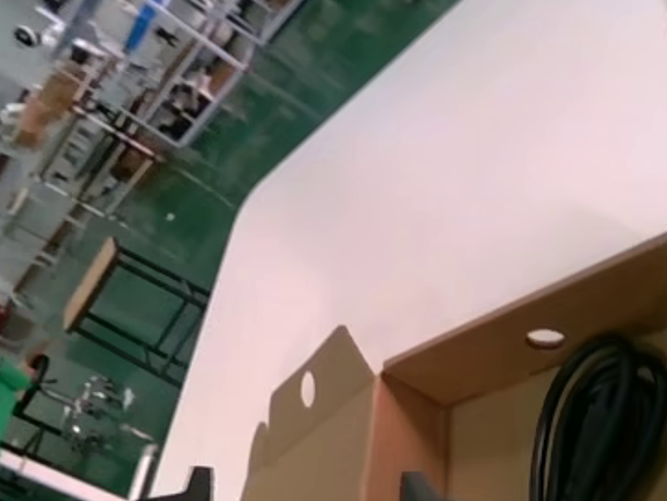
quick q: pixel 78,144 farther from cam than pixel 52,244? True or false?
false
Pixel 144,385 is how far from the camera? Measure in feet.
11.0 ft
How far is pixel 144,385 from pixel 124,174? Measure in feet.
5.0 ft
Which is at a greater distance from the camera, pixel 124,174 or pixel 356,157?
pixel 124,174
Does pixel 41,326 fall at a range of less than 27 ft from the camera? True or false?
true
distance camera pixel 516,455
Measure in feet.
1.2 ft
